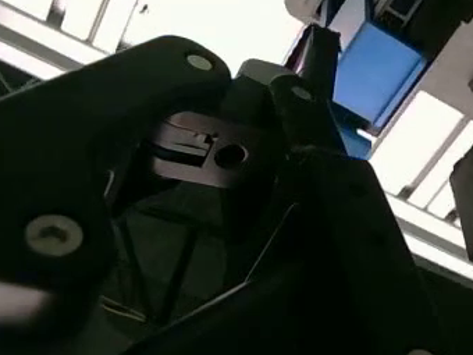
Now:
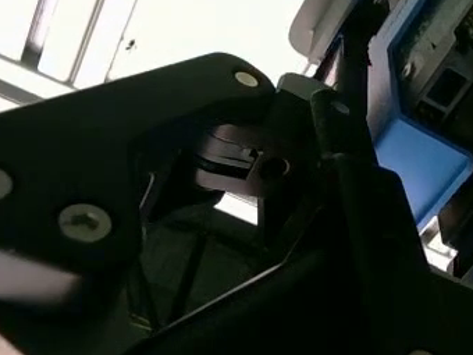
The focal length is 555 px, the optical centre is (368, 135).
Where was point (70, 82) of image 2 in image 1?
[89, 41]
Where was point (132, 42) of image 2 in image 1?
[146, 6]
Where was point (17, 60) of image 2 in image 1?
[43, 20]
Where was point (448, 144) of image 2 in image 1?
[406, 44]
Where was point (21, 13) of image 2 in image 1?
out of view
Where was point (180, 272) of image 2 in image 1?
[172, 263]
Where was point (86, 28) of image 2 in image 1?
out of view
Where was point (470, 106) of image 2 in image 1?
[423, 15]
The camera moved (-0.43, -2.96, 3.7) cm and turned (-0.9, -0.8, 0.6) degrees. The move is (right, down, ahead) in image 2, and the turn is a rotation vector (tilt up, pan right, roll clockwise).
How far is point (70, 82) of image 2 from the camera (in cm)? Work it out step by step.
Same point in image 1: (89, 41)
Lens distortion: small
With the camera's turn undone = (89, 41) rotated by (0.9, 0.8, -0.6) degrees = (97, 36)
Parallax in y = 36 - 82 = -46 px
Pixels from centre = 36 - 135 = -99 px
Depth = (focal length · move down - pixels from centre · move ahead) / parallax = (555 · (-2.96) - (-99) · 3.7) / (-46) = (-1642.8 - (-366.3)) / (-46) = -1276.5 / (-46) = 27.8 cm
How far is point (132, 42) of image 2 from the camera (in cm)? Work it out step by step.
Same point in image 1: (146, 6)
Lens distortion: small
With the camera's turn undone = (146, 6) rotated by (0.9, 0.8, -0.6) degrees = (153, 0)
Parallax in y = 0 - 42 = -42 px
Pixels from centre = 0 - 135 = -135 px
Depth = (focal length · move down - pixels from centre · move ahead) / parallax = (555 · (-2.96) - (-135) · 3.7) / (-42) = (-1642.8 - (-499.5)) / (-42) = -1143.3 / (-42) = 27.2 cm
